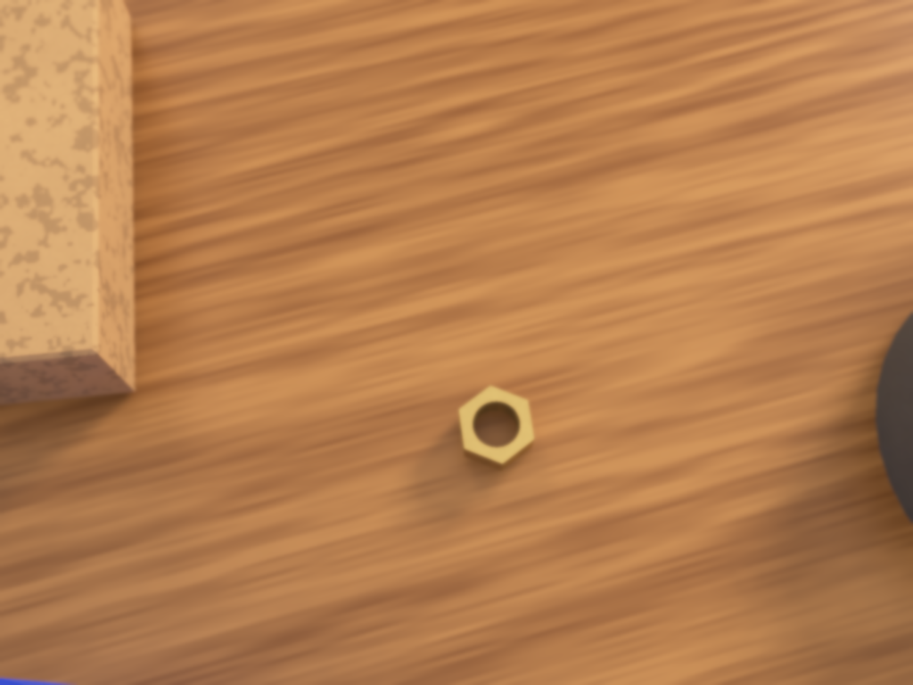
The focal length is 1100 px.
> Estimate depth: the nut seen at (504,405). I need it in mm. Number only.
204
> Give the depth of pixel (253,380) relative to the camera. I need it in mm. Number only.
211
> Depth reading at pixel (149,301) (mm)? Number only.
216
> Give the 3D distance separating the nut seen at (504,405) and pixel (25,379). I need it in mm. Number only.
86
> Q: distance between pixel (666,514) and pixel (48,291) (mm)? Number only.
117
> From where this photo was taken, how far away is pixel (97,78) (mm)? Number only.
205
